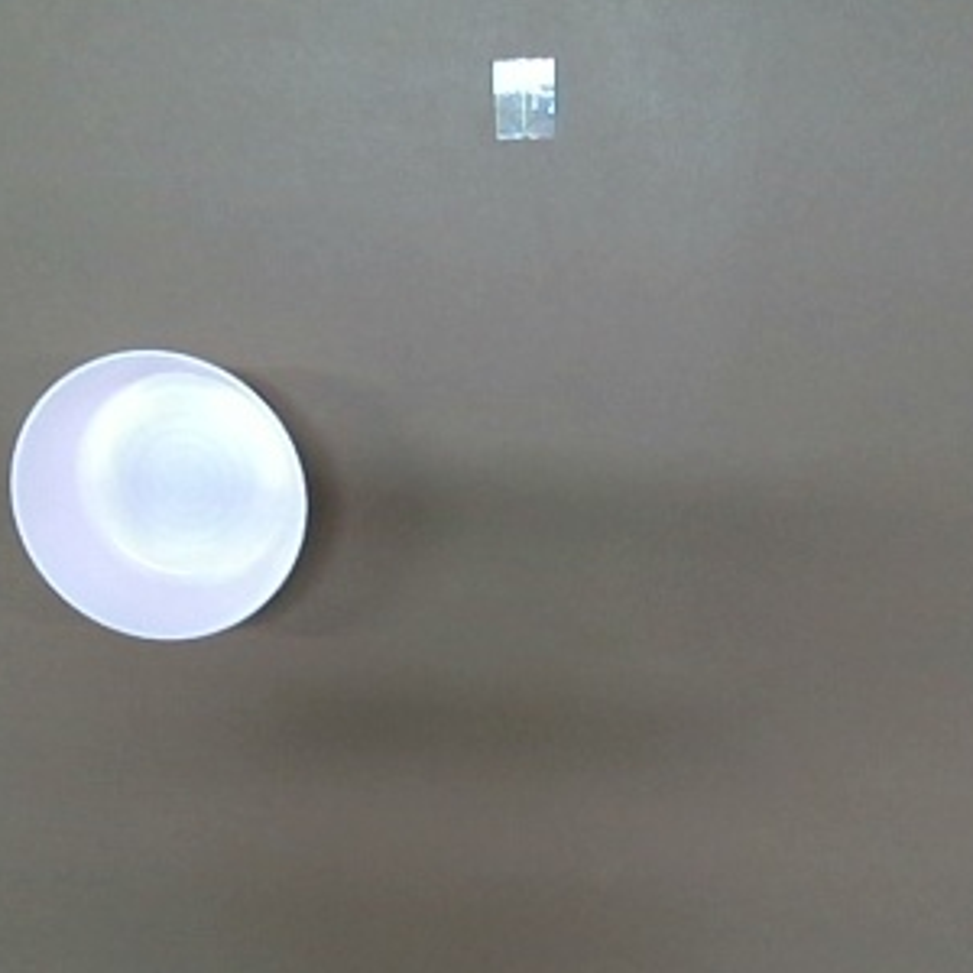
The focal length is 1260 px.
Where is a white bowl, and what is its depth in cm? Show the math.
Position in the image: (160, 491)
Endpoints: (14, 494), (303, 494)
Size in the image = 303 - 14 = 289 px
Physical size ≈ 11.9 cm
Distance = focal length × physical size / size in the image = 1260 × 11.9 / 289 = 51.9 cm
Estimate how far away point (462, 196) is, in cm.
51.8
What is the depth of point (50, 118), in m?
0.509
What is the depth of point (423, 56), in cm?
50.3
